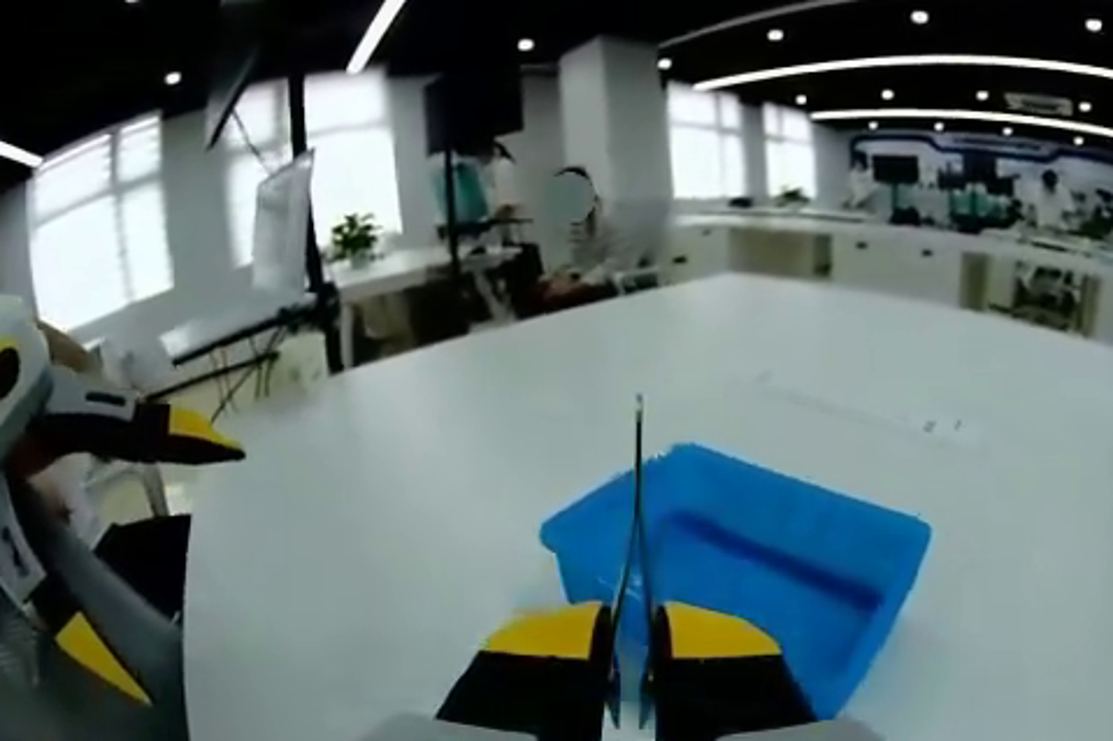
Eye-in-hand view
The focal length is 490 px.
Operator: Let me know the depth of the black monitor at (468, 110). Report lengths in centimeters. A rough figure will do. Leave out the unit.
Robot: 166
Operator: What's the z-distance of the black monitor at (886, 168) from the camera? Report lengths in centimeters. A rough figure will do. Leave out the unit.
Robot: 457
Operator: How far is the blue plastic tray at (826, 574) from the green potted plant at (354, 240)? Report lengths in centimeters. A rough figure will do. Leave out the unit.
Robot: 325
